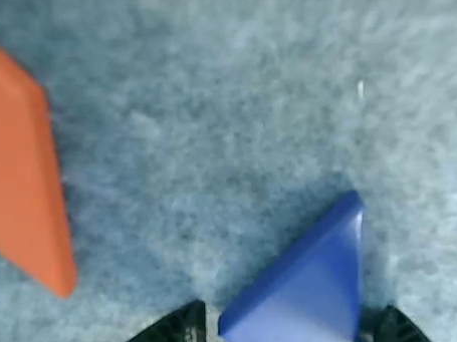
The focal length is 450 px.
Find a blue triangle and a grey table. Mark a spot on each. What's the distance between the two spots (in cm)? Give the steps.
Blue triangle: pixel (306, 291), depth ~ 10.6 cm
Grey table: pixel (236, 110), depth ~ 9.7 cm
Gap across the image ~ 4.3 cm
Depth gap = 10.6 - 9.7 = 0.9 cm
Total distance = sqrt(gap across the image**2 + depth gap**2) = sqrt(4.3**2 + 0.9**2) = 4.4 cm
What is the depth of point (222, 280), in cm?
11.5
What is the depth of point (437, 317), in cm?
11.9
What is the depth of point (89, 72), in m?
0.094
